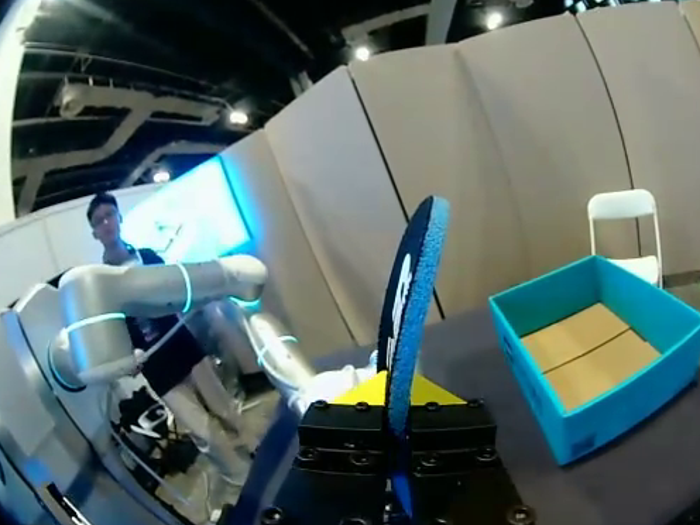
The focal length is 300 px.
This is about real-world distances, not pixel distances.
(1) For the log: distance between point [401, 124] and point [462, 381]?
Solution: approximately 131 centimetres
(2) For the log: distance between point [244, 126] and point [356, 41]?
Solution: approximately 280 centimetres
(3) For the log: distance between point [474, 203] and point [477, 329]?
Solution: approximately 103 centimetres
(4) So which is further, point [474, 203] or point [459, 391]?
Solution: point [474, 203]
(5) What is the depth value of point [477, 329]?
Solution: approximately 74 centimetres
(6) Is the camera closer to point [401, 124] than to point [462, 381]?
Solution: no
